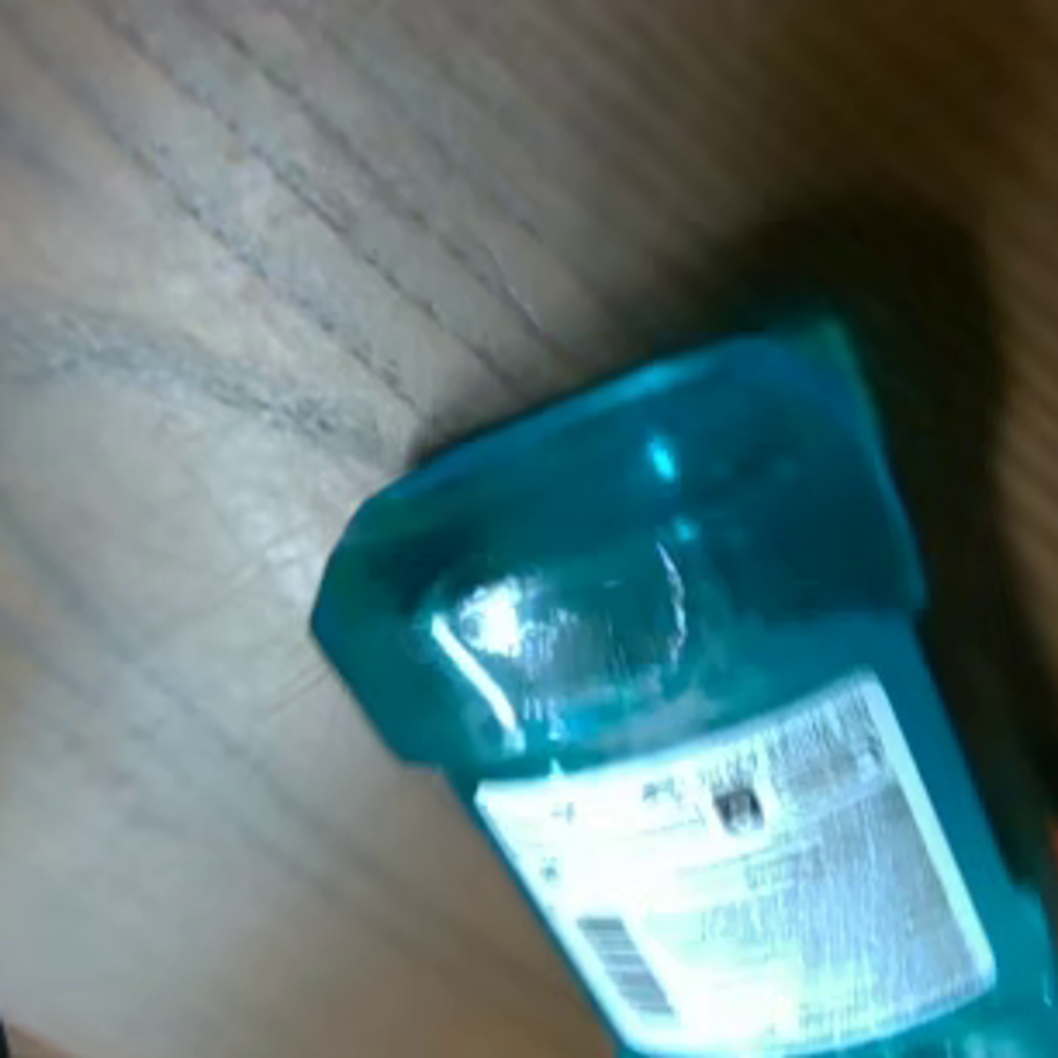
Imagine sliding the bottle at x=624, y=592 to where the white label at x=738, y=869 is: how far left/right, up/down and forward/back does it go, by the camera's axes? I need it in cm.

right by 1.6 cm, down by 3.4 cm, forward by 1.6 cm

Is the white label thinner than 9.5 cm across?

yes

